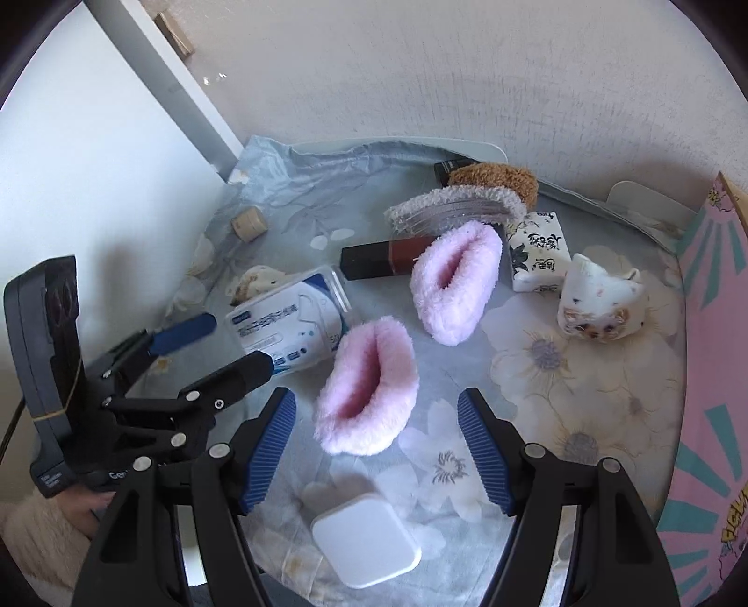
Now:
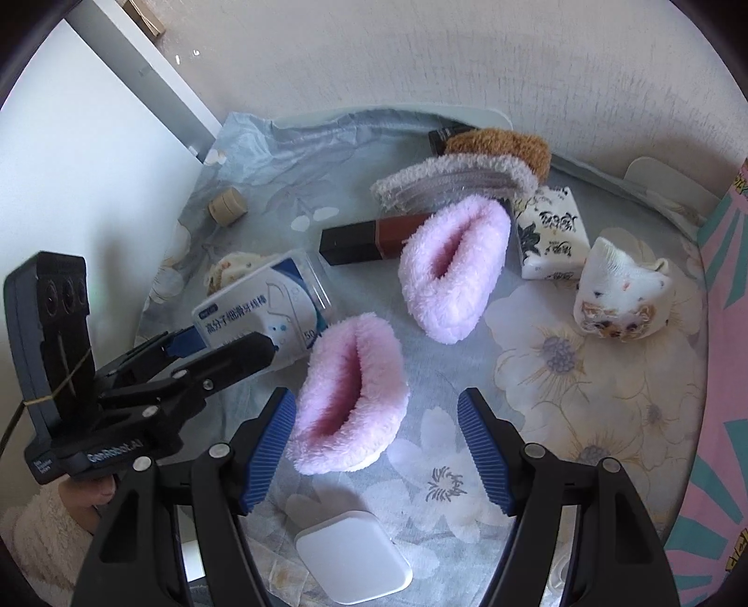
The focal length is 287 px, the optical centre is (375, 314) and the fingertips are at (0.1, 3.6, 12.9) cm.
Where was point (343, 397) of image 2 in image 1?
[364, 386]
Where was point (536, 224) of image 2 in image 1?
[525, 244]
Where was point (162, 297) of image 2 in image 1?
[185, 304]
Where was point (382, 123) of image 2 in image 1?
[393, 154]
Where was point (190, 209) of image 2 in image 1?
[215, 224]
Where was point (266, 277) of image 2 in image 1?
[298, 289]
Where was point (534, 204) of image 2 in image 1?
[523, 227]
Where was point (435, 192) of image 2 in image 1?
[440, 218]
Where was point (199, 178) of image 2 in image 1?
[224, 196]
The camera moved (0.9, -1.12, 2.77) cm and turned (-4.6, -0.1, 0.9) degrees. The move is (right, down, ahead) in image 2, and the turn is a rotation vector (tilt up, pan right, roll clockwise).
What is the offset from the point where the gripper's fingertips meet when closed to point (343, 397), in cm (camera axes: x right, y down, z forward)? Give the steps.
Same point in image 1: (364, 386)
Lens distortion: small
With the camera's turn undone = (364, 386) rotated by (4.6, 0.1, -0.9) degrees = (366, 362)
Shift in y = 362 − 397 = -35 px
Pixels from centre = 362 − 314 = 48 px
Depth = (focal length × move down − pixels from centre × move ahead) / shift = (287 × (-1.12) − 48 × 2.77) / (-35) = (-321.44 − 132.96) / (-35) = -454.4 / (-35) = 13.0 cm
Right of the camera = (x − centre x) × depth / focal length = (343 − 375) × 13.0 / 287 = -1.4 cm
Down from the camera = (y − centre y) × depth / focal length = (397 − 314) × 13.0 / 287 = 3.8 cm
From the fingertips = (right, down, depth) − fingertips = (-1.4, 3.8, 13.0) − (0.1, 3.6, 12.9) = (-1.5, 0.2, 0.1) cm
Between the fingers? yes
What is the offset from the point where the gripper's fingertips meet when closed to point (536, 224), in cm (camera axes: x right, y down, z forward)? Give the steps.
Same point in image 1: (525, 244)
Lens distortion: too large to triangulate
Estimated depth ≈ 14.0 cm
Right of the camera ≈ 9.2 cm
Down from the camera ≈ -5.2 cm
From the fingertips = (right, down, depth) − fingertips = (9.2, -5.2, 14.0) − (0.1, 3.6, 12.9) = (9.1, -8.8, 1.1) cm
Between the fingers? no
